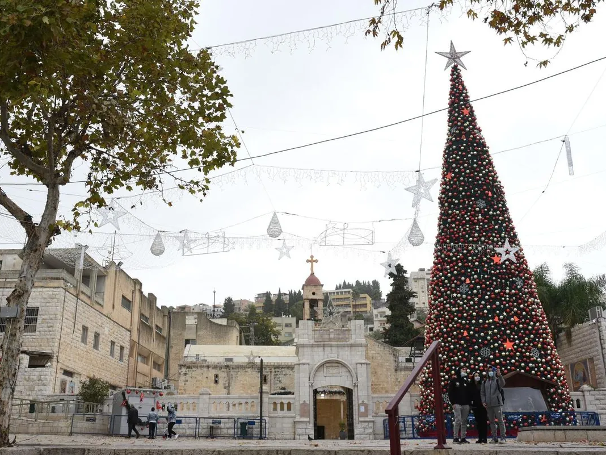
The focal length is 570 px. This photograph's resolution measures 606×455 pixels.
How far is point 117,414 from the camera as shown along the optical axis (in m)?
20.2

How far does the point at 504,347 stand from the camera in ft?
60.8

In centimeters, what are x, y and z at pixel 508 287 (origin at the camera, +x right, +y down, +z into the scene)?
(678, 199, 1904)

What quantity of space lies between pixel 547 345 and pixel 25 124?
16.5m

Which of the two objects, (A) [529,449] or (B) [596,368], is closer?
(A) [529,449]

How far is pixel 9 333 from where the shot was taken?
918 centimetres

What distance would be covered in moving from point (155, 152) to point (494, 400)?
888 centimetres

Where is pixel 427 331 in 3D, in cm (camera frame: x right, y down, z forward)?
(439, 366, 2022)

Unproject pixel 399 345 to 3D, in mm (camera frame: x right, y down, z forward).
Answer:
(7244, 8806, 42936)

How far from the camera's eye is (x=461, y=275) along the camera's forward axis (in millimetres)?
19415

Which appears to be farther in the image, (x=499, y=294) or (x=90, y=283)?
(x=90, y=283)

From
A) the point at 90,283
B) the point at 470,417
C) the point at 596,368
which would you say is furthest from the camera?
the point at 90,283

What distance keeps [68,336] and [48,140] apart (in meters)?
19.4

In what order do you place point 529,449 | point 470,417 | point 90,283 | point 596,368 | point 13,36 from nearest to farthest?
point 529,449
point 13,36
point 470,417
point 596,368
point 90,283

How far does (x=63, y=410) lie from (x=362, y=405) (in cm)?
1408

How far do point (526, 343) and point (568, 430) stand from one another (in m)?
7.90

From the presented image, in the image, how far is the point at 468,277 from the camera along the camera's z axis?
19311mm

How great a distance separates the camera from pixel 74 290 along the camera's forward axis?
2778 centimetres

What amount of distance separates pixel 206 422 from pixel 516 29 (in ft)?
63.8

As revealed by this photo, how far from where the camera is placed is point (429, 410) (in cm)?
1934

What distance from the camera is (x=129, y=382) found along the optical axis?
36.3m

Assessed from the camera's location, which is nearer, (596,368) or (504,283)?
(504,283)

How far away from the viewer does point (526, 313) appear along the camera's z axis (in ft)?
61.7
